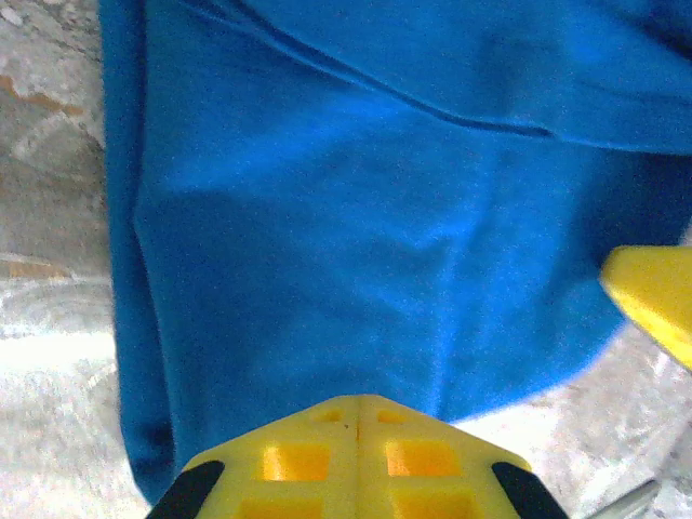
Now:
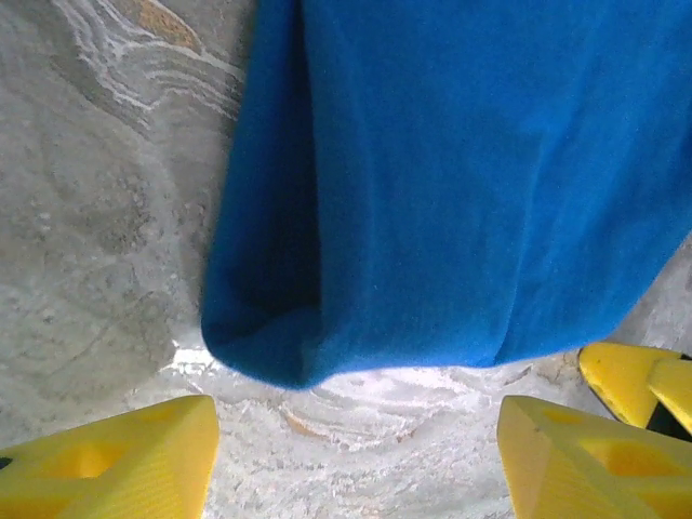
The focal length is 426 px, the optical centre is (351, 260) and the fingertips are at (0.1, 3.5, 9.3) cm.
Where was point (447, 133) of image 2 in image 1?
[322, 278]
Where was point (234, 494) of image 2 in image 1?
out of view
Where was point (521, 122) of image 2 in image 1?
[419, 241]
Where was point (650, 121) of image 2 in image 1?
[585, 182]
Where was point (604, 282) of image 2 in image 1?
[555, 338]
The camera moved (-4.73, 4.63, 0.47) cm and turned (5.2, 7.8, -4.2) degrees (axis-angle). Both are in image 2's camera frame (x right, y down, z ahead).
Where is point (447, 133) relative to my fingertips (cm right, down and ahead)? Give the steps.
Match in image 1: (322, 278)
Lens distortion: small
Without the rotation = (322, 278) rotated by (-5.2, -7.8, 4.2) degrees = (260, 313)
Disparity in x = 260 − 447 = -187 px
Pixels from centre = 260 − 351 = -91 px
Depth = (focal length × move right − pixels from centre × move ahead) / disparity = (426 × (-4.73) − (-91) × 0.47) / (-187) = (-2014.98 − (-42.77)) / (-187) = -1972.21 / (-187) = 10.5 cm
Right of the camera = (x − centre x) × depth / focal length = (447 − 351) × 10.5 / 426 = 2.4 cm
Down from the camera = (y − centre y) × depth / focal length = (133 − 260) × 10.5 / 426 = -3.1 cm
Offset = (right, down, depth) − fingertips = (2.4, -3.1, 10.5) − (0.1, 3.5, 9.3) = (2.3, -6.6, 1.2) cm
Between the fingers? no
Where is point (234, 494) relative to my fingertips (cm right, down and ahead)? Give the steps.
Match in image 1: out of view, so can't triangulate
Depth by eye ≈ 12.9 cm
Right of the camera = (x − centre x) × depth / focal length = (234 − 351) × 12.9 / 426 = -3.5 cm
Down from the camera = (y − centre y) × depth / focal length = (494 − 260) × 12.9 / 426 = 7.1 cm
Offset = (right, down, depth) − fingertips = (-3.5, 7.1, 12.9) − (0.1, 3.5, 9.3) = (-3.6, 3.6, 3.6) cm
Between the fingers? no
